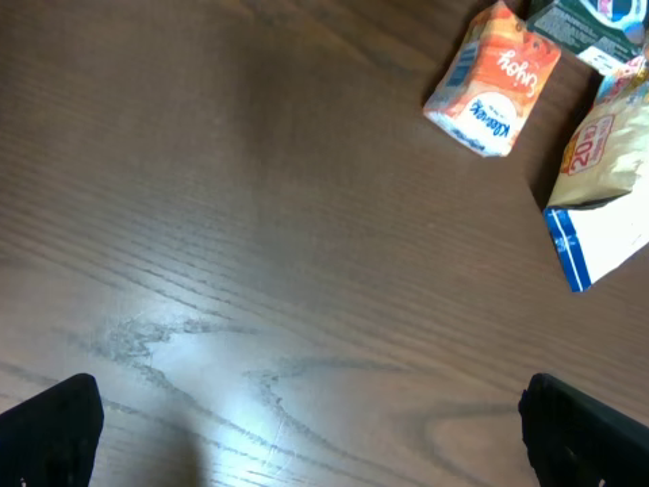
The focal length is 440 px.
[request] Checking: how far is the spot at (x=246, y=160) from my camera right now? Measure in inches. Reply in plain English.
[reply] Seen from the camera, the spot at (x=246, y=160) lies at a depth of 10.4 in.
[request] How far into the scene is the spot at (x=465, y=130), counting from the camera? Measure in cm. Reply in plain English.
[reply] The depth of the spot at (x=465, y=130) is 25.9 cm.
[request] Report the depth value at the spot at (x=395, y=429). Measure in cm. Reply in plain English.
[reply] Measured from the camera, the spot at (x=395, y=429) is 31.1 cm away.
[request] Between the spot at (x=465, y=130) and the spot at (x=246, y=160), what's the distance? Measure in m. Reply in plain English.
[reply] Between the spot at (x=465, y=130) and the spot at (x=246, y=160), the distance is 0.130 m.
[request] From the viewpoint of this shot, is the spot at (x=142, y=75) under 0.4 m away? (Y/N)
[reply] Y
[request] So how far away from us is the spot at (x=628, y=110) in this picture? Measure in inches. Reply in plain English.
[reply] From the lens, the spot at (x=628, y=110) is about 10.3 in away.
